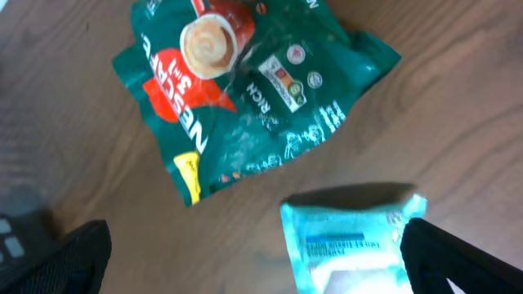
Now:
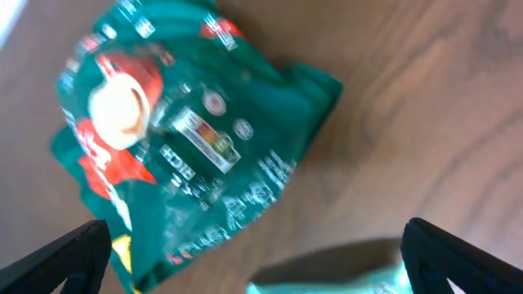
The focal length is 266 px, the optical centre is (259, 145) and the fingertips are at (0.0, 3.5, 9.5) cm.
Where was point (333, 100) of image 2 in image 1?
[389, 69]
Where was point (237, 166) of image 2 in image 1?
[302, 108]
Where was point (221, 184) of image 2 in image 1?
[287, 121]
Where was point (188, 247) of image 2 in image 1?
[252, 166]
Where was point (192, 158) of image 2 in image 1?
[269, 96]
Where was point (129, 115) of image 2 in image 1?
[217, 51]
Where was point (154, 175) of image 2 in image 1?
[235, 104]
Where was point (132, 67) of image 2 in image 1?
[225, 8]
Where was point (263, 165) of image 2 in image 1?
[322, 111]
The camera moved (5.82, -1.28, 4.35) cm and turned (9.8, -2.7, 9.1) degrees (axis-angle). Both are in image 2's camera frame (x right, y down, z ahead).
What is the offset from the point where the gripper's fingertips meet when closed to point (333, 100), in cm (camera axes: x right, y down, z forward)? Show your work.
Match in image 1: (389, 69)
Lens distortion: small
With the camera's turn undone = (389, 69) rotated by (-9.8, 2.7, -9.1) degrees = (389, 95)
Parallax in x = 389 - 333 = 56 px
Pixels from centre = 389 - 259 = 130 px
Depth = (focal length × move right - pixels from centre × move ahead) / parallax = (266 × 5.82 - 130 × 4.35) / 56 = (1548.12 - 565.5) / 56 = 982.62 / 56 = 17.5 cm
Right of the camera = (x - centre x) × depth / focal length = (333 - 259) × 17.5 / 266 = 4.9 cm
Down from the camera = (y - centre y) × depth / focal length = (100 - 145) × 17.5 / 266 = -3.0 cm
From the fingertips = (right, down, depth) - fingertips = (4.9, -3.0, 17.5) - (0.0, 3.5, 9.5) = (4.9, -6.5, 8.0) cm
If I closed now, would that point be between the fingertips? no
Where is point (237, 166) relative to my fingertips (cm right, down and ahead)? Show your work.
Match in image 1: (302, 108)
Lens distortion: small
With the camera's turn undone = (302, 108) rotated by (-9.8, 2.7, -9.1) degrees = (312, 146)
Parallax in x = 312 - 237 = 75 px
Pixels from centre = 312 - 259 = 53 px
Depth = (focal length × move right - pixels from centre × move ahead) / parallax = (266 × 5.82 - 53 × 4.35) / 75 = (1548.12 - 230.55) / 75 = 1317.57 / 75 = 17.6 cm
Right of the camera = (x - centre x) × depth / focal length = (237 - 259) × 17.6 / 266 = -1.5 cm
Down from the camera = (y - centre y) × depth / focal length = (166 - 145) × 17.6 / 266 = 1.4 cm
From the fingertips = (right, down, depth) - fingertips = (-1.5, 1.4, 17.6) - (0.0, 3.5, 9.5) = (-1.5, -2.1, 8.1) cm
If I closed now, would that point be between the fingertips? no
